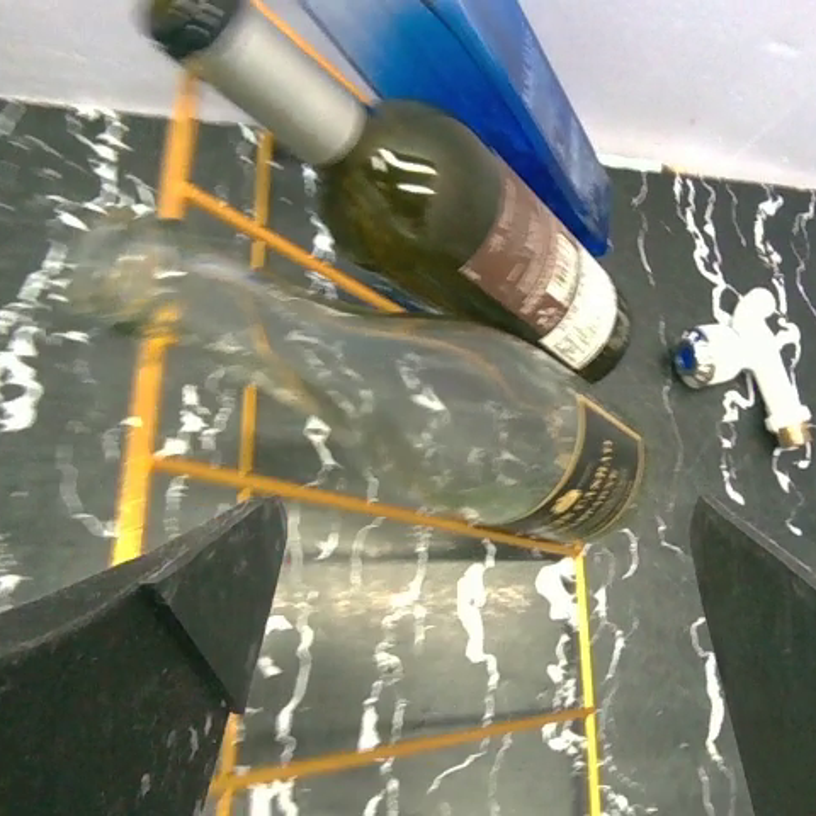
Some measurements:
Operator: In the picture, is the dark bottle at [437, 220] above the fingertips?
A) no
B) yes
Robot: B
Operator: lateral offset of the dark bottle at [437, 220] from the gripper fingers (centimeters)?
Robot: 1.8 cm to the left.
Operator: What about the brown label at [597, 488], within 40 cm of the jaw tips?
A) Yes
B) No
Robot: A
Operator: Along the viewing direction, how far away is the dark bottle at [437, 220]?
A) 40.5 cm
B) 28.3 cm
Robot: B
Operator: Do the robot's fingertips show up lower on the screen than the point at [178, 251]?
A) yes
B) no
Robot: A
